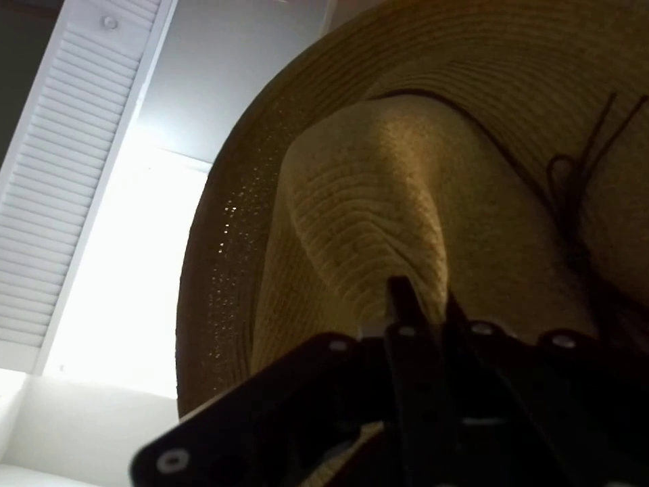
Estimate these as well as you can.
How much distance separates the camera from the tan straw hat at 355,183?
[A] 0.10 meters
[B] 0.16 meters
B
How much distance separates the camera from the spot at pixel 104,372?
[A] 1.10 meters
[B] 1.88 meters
B
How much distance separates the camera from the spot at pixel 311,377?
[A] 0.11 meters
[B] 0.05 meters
A
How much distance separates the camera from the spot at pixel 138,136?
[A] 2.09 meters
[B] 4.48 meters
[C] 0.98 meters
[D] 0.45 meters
A
